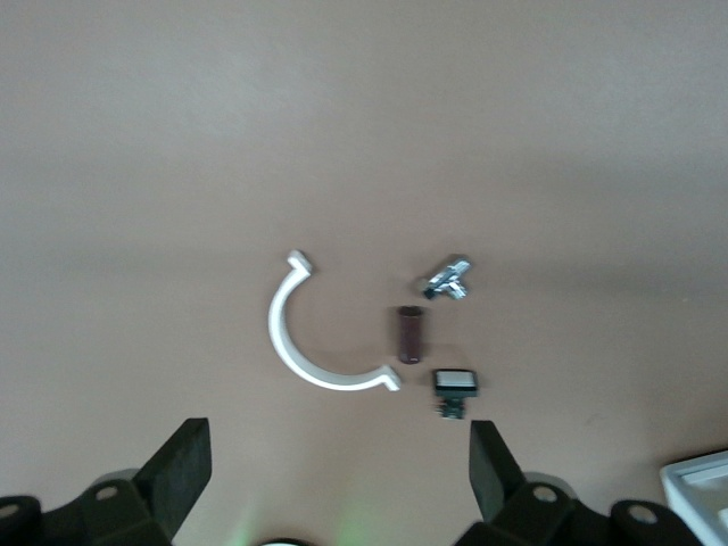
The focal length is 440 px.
[INFO] the spot at (331, 48) camera range: 425 mm
[INFO] point-to-point distance the spot at (369, 314)–the spot at (350, 207): 126 mm
[INFO] measured depth of the spot at (350, 207): 475 mm
[INFO] viewer distance to the spot at (50, 178): 489 mm
[INFO] the spot at (369, 314) camera depth: 515 mm
